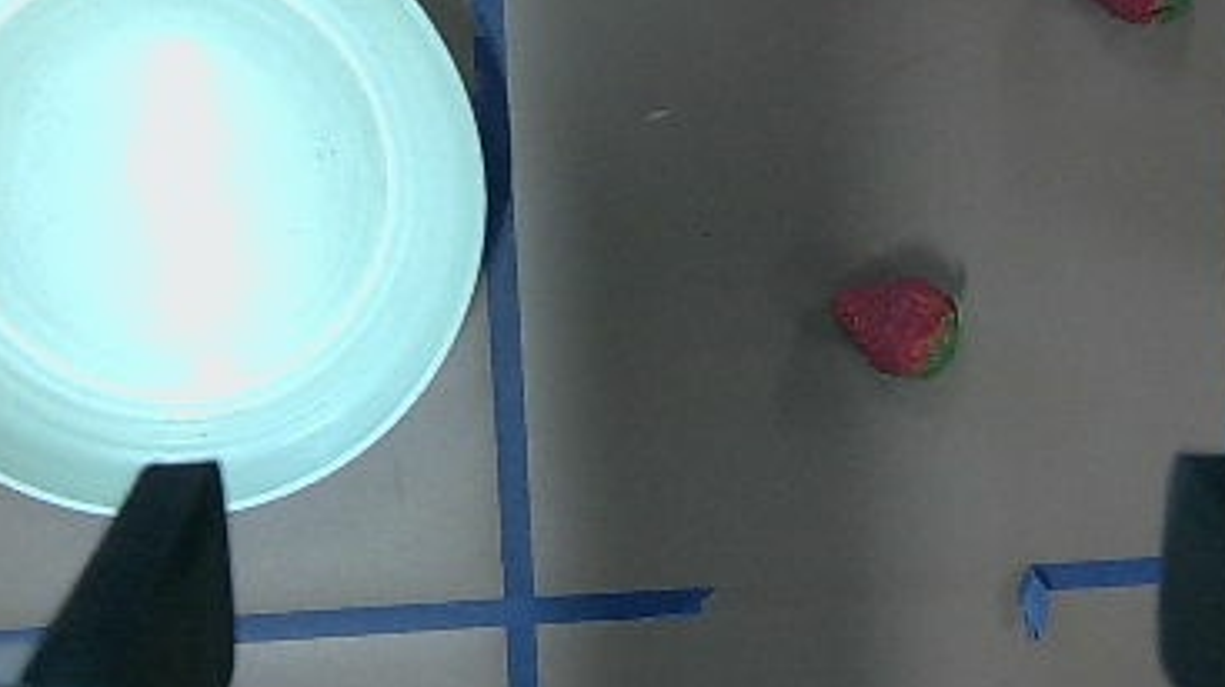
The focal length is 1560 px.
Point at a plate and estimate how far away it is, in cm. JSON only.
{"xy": [148, 188], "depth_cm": 47.3}
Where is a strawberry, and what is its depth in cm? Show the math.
Position in the image: (906, 321)
Endpoints: (842, 328), (959, 328)
Apparent span = 959 − 842 = 117 px
True span ≈ 3.5 cm
Distance = focal length × true span ÷ apparent span = 1560 × 3.5 ÷ 117 = 46.7 cm
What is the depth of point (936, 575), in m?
0.516
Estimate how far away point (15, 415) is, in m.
0.478
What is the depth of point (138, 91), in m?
0.467
